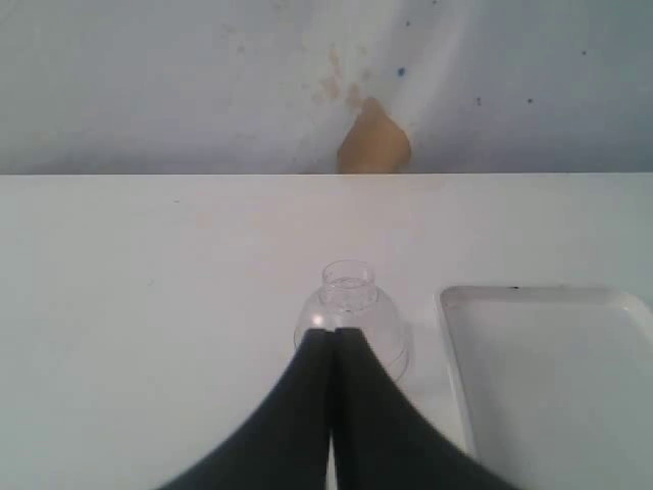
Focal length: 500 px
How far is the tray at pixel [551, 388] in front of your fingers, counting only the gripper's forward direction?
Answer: 19.8 cm
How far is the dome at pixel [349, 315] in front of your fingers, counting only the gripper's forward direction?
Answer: 21.6 cm
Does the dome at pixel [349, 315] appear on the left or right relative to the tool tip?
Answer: Right
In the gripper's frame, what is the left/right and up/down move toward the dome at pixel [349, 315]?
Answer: 1.6 cm right; 11.9 cm down
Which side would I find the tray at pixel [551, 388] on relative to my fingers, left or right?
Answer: Right
